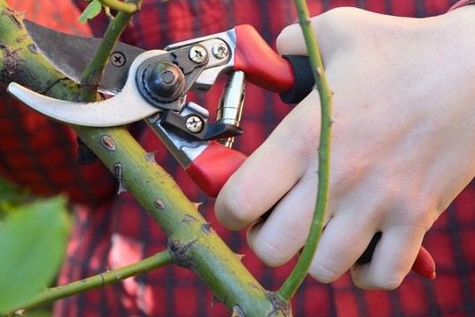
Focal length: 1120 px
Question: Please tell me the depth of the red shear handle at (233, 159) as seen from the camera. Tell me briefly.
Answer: That's 46.9cm.

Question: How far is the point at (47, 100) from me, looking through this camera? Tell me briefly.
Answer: Its depth is about 42.1cm.

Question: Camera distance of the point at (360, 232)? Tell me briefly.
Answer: Around 44.9cm.

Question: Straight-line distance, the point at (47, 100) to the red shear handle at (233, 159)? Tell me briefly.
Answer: Roughly 9.1cm.

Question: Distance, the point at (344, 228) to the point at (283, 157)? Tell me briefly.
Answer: They're about 3.8cm apart.

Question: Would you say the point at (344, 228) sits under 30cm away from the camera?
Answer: No.

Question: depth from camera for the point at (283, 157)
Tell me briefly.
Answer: Maybe 44.4cm.

